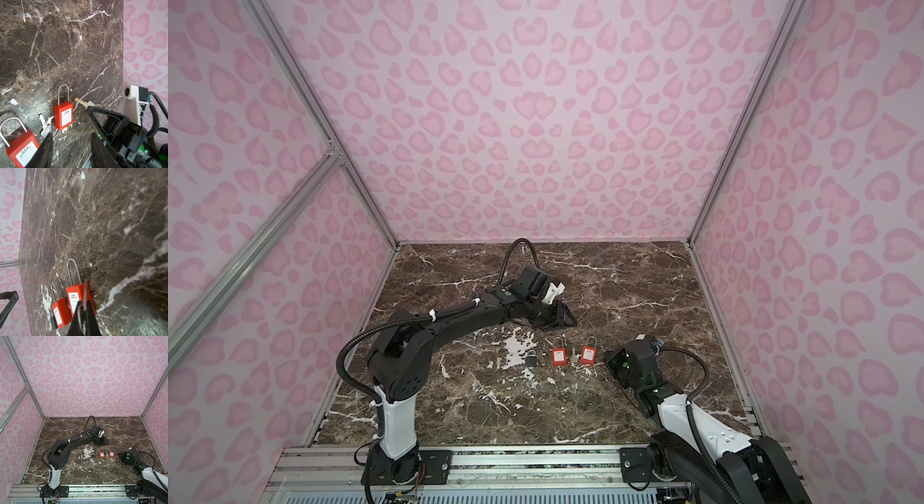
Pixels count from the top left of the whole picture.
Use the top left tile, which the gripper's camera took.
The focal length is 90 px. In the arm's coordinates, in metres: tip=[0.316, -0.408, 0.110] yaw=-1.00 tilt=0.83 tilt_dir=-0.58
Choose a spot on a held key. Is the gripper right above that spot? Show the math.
Held key: pixel (82, 102)
Going straight down, the gripper lands at: (29, 108)
Gap right in the image ~ 0.115 m
Gap up in the image ~ -0.012 m (measured in the arm's xy plane; from this camera angle, the point appears above the landing spot)
Image right, in the arm's axes = (cos(yaw), sin(yaw)) = (cos(-1.00), sin(-1.00)) = (0.540, -0.841)
Image up, in the arm's axes = (-sin(yaw), cos(yaw)) = (0.841, 0.540)
Move = gap right * image right + gap up * image up = 0.115 * (0.540, -0.841) + (-0.012) * (0.841, 0.540) = (0.052, -0.103) m
New position = tip + move = (0.316, -0.408) + (0.052, -0.103) = (0.368, -0.511) m
Distance to move = sqrt(0.052**2 + (-0.103)**2) = 0.115 m
Lined up (within 0.02 m)? 0.115 >= 0.02, so no
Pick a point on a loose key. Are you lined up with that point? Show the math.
Loose key: pixel (45, 127)
Going straight down, the gripper lands at: (29, 108)
Gap right in the image ~ 0.029 m
Gap up in the image ~ -0.046 m
Image right, in the arm's axes = (cos(yaw), sin(yaw)) = (cos(-1.00), sin(-1.00)) = (0.540, -0.841)
Image up, in the arm's axes = (-sin(yaw), cos(yaw)) = (0.841, 0.540)
Move = gap right * image right + gap up * image up = 0.029 * (0.540, -0.841) + (-0.046) * (0.841, 0.540) = (-0.023, -0.049) m
New position = tip + move = (0.316, -0.408) + (-0.023, -0.049) = (0.293, -0.457) m
Distance to move = sqrt((-0.023)**2 + (-0.049)**2) = 0.054 m
Lined up (within 0.02 m)? 0.054 >= 0.02, so no
